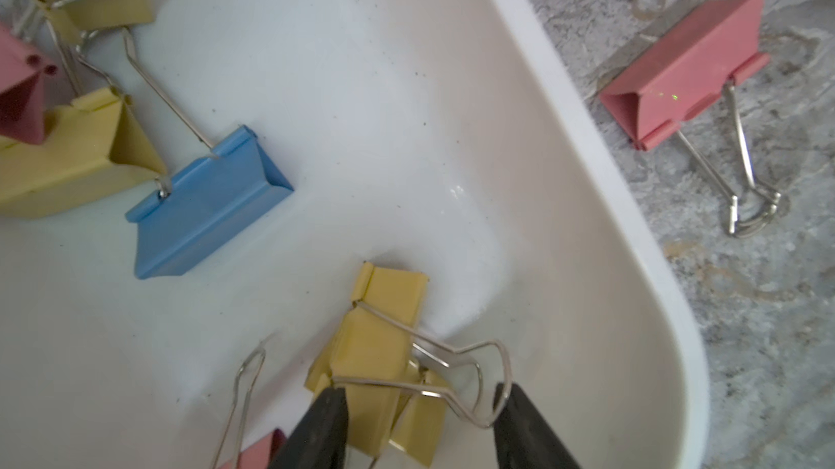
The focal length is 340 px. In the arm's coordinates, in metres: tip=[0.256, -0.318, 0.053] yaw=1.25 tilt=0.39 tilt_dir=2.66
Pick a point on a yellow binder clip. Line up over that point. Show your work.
Yellow binder clip: pixel (389, 314)
Spot straight below the gripper: (414, 341)
Error right in the picture ≈ -0.009 m
Error up in the picture ≈ 0.016 m
Picture right, in the arm's axes = (cos(yaw), sin(yaw)) = (cos(1.25), sin(1.25)) = (0.315, 0.949)
Picture up, in the arm's axes = (-sin(yaw), cos(yaw)) = (-0.949, 0.315)
Move = error right × picture right + error up × picture up = -0.009 × (0.315, 0.949) + 0.016 × (-0.949, 0.315) = (-0.018, -0.004) m
Target = tip + move = (0.256, -0.318) + (-0.018, -0.004) = (0.238, -0.322) m
Length of the move = √((-0.018)² + (-0.004)²) = 0.018 m
Lined up before moving (within 0.02 m)? 0.018 < 0.02, so yes
